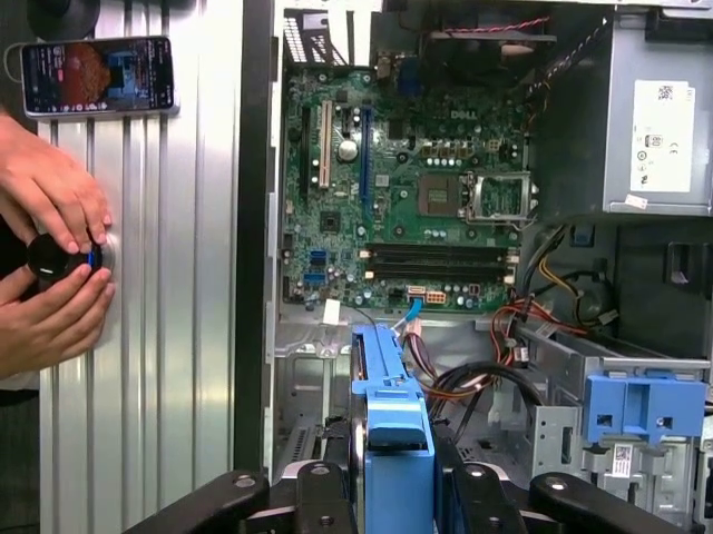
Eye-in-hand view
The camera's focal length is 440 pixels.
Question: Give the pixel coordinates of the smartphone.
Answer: (98, 75)

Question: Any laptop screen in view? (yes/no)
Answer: no

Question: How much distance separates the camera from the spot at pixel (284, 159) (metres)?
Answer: 0.451

